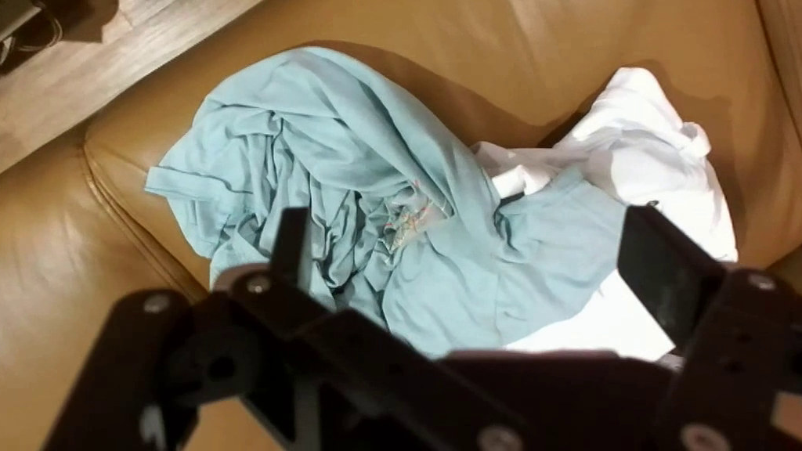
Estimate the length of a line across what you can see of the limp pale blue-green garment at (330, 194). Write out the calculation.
True size ≈ 35.4 cm
Edge pixels: (192, 124), (570, 316)
Size in the image = √((570 - 192)² + (316 - 124)²) = 424 px
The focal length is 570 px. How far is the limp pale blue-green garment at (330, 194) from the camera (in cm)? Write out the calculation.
Distance from the camera = focal length × true size / size in the image = 570 × 35.4 / 424 = 47.6 cm
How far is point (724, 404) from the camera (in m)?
0.074
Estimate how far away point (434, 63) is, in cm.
47.1
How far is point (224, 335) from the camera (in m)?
0.111
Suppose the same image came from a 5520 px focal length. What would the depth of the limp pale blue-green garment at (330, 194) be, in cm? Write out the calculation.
Distance from the camera = focal length × true size / size in the image = 5520 × 35.4 / 424 = 460.9 cm
